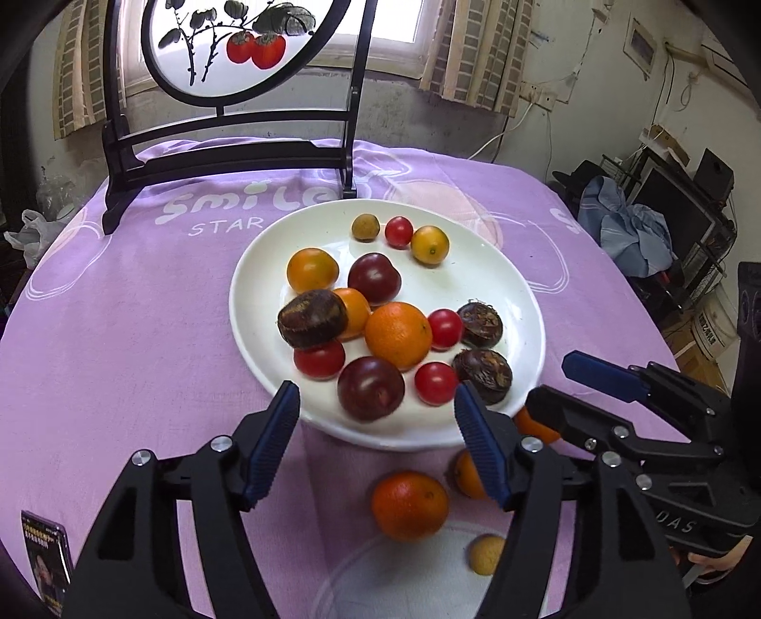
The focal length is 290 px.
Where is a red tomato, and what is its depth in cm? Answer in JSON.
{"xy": [437, 381], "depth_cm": 17.4}
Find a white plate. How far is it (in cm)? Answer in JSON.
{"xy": [474, 269], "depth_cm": 28.7}
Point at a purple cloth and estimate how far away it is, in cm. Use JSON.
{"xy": [133, 351], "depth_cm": 17.4}
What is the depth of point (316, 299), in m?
0.168
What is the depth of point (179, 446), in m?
0.144
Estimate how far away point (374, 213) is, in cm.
29.8
